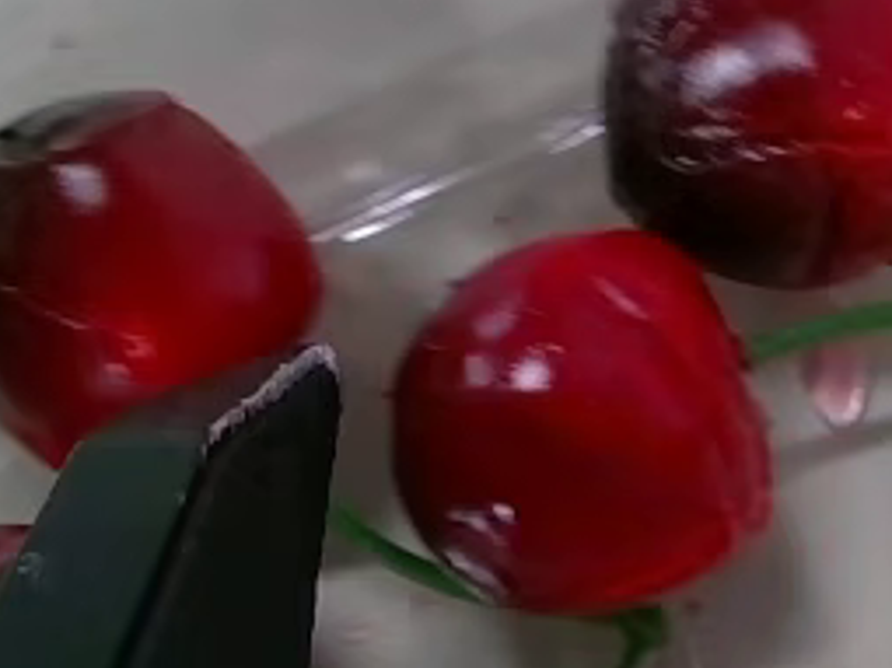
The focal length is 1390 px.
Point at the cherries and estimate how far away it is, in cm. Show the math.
Position in the image: (568, 421)
Edge pixels: (509, 254), (634, 607)
Apparent size = sqrt((634 - 509)^2 + (607 - 254)^2) = 374 px
True size ≈ 2.9 cm
Depth = focal length * true size / apparent size = 1390 * 2.9 / 374 = 10.8 cm
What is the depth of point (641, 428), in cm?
10.2
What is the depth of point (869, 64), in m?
0.111
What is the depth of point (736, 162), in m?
0.112
